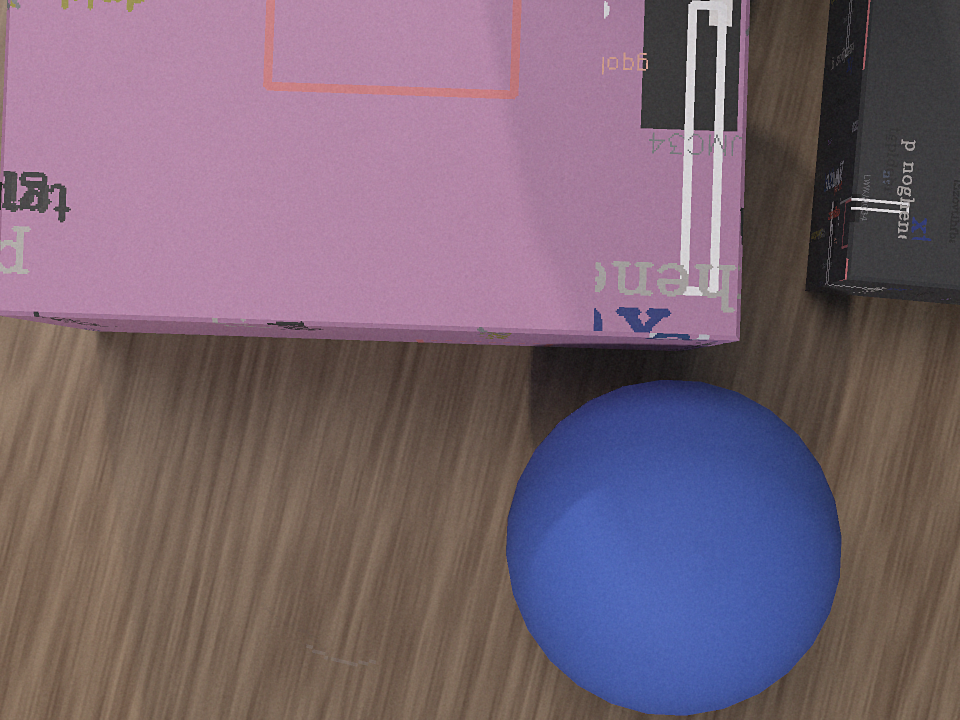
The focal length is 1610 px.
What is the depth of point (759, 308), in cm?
35.7
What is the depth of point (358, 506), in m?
0.356
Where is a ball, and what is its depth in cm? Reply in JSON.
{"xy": [673, 547], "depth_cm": 29.0}
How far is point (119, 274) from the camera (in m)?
0.280
